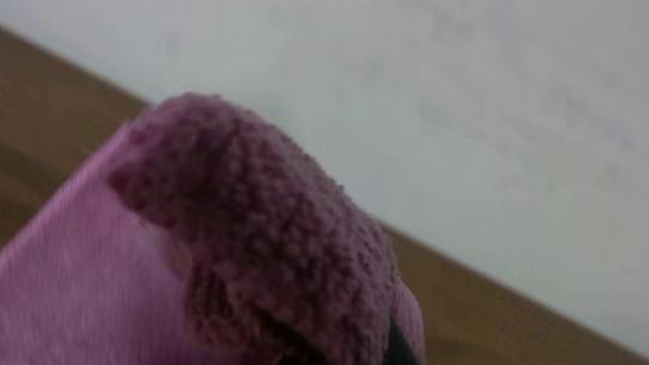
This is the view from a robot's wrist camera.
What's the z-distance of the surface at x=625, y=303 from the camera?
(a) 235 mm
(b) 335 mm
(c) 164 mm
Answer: b
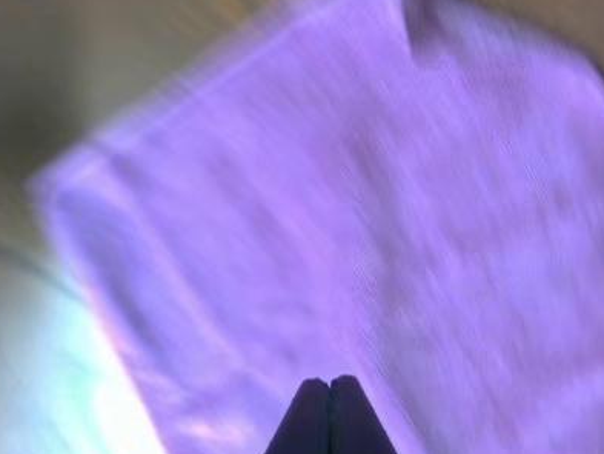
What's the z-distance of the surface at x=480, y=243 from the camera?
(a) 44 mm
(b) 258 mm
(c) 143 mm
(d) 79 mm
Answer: b
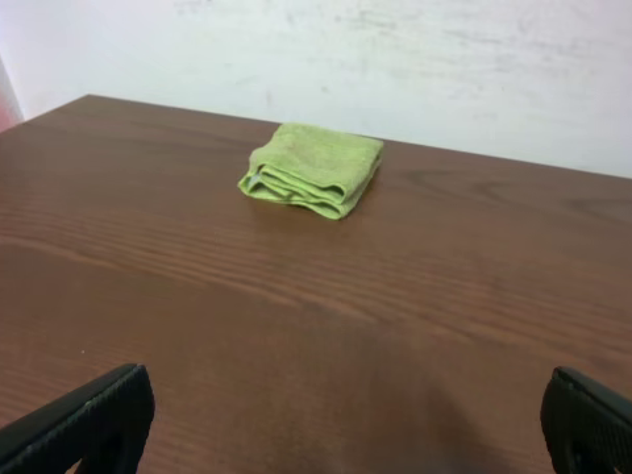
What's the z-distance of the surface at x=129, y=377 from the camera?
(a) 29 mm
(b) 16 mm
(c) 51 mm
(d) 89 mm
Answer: d
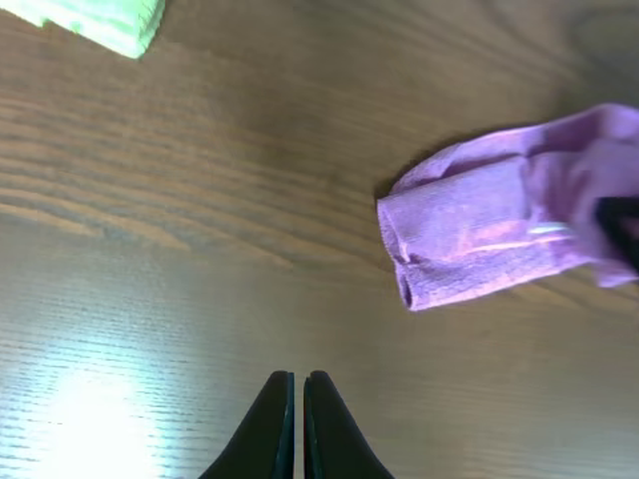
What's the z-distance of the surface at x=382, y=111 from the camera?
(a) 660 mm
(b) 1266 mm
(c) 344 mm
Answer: c
